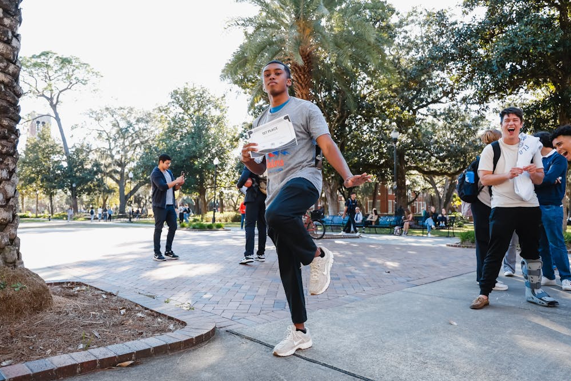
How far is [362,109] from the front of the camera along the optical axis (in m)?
23.7

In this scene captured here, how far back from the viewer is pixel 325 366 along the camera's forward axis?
2.41 m

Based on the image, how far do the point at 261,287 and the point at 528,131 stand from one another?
47.9 ft

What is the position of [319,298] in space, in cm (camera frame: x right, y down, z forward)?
(36, 113, 433)

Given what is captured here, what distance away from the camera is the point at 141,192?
240 feet

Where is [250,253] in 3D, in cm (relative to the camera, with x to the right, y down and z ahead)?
(-61, 109, 712)

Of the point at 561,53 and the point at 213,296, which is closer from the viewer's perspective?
the point at 213,296

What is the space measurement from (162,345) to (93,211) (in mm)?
42986

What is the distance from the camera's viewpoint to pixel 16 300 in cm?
298

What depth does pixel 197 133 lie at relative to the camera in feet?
132

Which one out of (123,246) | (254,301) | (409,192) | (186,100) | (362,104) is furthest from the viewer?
(409,192)

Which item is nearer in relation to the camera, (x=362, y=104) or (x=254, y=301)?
(x=254, y=301)

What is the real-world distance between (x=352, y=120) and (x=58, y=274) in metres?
21.8

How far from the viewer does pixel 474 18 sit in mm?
14788

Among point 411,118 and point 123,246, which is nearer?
point 123,246

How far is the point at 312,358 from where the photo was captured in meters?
2.56

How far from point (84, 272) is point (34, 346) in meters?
3.73

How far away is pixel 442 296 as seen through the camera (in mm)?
4313

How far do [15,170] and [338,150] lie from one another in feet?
8.75

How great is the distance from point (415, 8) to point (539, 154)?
21.3 metres

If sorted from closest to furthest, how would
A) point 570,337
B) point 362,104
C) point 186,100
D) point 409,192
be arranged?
point 570,337
point 362,104
point 186,100
point 409,192

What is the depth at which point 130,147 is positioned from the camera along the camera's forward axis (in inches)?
2008

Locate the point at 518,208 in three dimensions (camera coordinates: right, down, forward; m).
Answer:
(2.13, 0.16, 3.78)
